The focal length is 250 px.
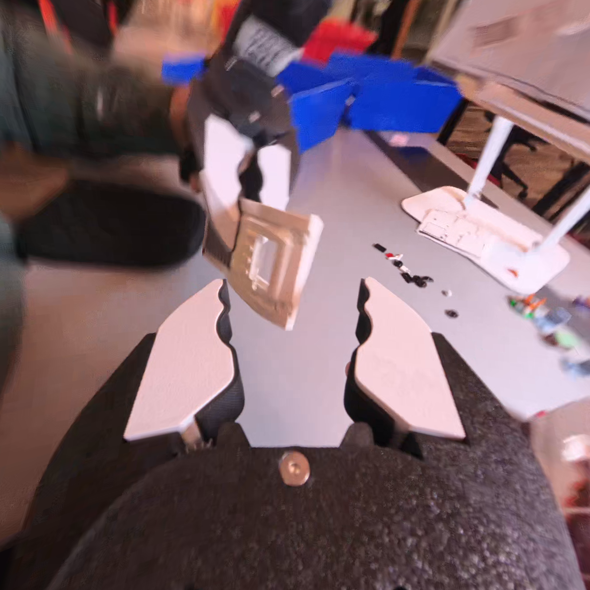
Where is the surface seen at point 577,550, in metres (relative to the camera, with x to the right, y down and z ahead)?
(0.146, 0.132, 0.127)

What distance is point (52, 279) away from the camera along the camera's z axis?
0.809 ft

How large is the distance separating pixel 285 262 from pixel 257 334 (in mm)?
119

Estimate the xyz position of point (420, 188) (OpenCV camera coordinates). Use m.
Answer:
(0.236, -0.201, 0.465)

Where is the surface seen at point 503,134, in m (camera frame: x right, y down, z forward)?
(0.290, -0.223, 0.344)

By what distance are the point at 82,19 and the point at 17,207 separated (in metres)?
0.947

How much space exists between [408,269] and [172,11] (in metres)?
1.346

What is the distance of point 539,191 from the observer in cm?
234.0

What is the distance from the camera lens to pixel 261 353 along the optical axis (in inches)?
8.91

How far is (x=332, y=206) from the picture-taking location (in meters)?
0.388

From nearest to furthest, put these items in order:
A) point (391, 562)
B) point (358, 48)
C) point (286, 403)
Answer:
point (391, 562), point (286, 403), point (358, 48)

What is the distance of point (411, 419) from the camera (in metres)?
0.062

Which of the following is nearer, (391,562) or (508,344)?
(391,562)

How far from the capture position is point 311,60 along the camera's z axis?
0.702m

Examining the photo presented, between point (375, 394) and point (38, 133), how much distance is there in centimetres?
40.8

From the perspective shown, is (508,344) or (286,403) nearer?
(286,403)

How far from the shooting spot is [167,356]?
0.260 ft

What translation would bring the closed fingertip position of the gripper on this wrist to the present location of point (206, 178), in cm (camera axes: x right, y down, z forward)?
(-6.0, -7.0, 2.3)

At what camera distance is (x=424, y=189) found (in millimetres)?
464

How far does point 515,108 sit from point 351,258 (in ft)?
0.791

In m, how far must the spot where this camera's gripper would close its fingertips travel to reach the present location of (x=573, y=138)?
0.315

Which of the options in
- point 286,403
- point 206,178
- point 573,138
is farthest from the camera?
point 573,138

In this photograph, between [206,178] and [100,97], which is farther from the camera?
[100,97]

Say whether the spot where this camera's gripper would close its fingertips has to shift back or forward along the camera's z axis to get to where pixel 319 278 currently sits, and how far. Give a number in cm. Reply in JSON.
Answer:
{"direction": "forward", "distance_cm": 14.8}

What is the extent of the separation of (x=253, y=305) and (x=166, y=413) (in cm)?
9.7

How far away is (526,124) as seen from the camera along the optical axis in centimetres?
28.1

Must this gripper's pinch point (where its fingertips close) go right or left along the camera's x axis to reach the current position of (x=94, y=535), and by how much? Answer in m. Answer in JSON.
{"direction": "left", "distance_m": 0.033}
